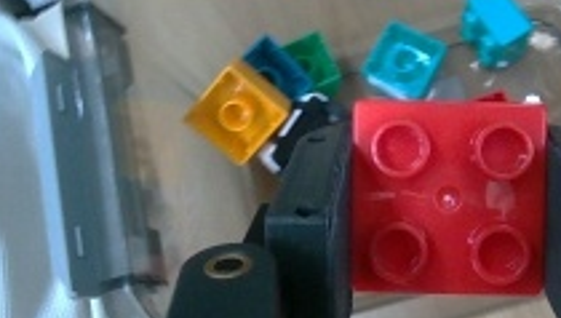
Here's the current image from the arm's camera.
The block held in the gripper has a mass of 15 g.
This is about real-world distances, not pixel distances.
Please compute the straight-line distance between the spot at (519, 78) and the spot at (215, 316). A rough figure will do.
=> 0.27m or so.
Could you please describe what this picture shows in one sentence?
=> A black gripper holds a red toy block with four round studs above a surface where orange, blue, green and turquoise blocks are scattered.
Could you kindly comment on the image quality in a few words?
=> Low resolution and somewhat blurry.
The point @ (450, 196) closer than 0.04m to the lens? Yes or no?
=> no
Give me the direct distance from the point @ (450, 196) to the spot at (321, 311). A rough figure will do.
=> Looks like 0.04m.
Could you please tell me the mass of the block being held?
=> The block being held has a mass of 15 g.
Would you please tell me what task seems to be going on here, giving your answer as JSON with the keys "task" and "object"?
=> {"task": "picking up or moving a toy block with a gripper", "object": "red toy block"}
